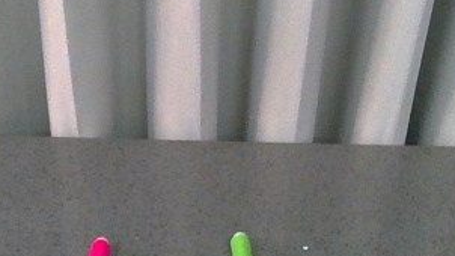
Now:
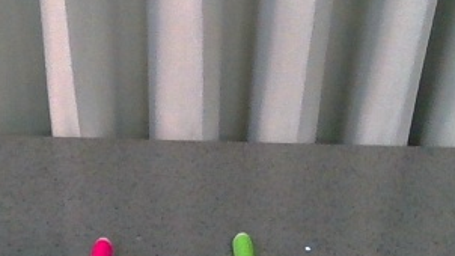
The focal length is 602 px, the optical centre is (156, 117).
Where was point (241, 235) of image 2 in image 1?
[239, 235]
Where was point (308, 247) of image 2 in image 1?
[305, 246]
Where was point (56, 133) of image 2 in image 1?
[55, 133]
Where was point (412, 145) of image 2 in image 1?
[409, 144]
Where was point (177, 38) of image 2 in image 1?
[174, 38]
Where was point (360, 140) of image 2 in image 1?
[358, 140]
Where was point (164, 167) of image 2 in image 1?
[163, 167]
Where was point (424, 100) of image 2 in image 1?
[422, 99]
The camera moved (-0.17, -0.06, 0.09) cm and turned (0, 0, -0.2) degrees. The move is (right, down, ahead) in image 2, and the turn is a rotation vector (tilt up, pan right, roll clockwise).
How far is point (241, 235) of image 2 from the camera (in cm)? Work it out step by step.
Match in image 1: (239, 235)
Lens distortion: small
Without the rotation = (239, 235) rotated by (0, 0, 0.2) degrees = (239, 235)
Shift in x = 239 − 241 = -2 px, too small to triangulate
Depth by eye ≈ 49.8 cm
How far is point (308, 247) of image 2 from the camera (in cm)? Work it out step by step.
Match in image 1: (305, 246)
Lens distortion: small
Without the rotation = (305, 246) rotated by (0, 0, 0.2) degrees = (305, 247)
Shift in x = 305 − 308 = -3 px, too small to triangulate
Depth by eye ≈ 50.0 cm
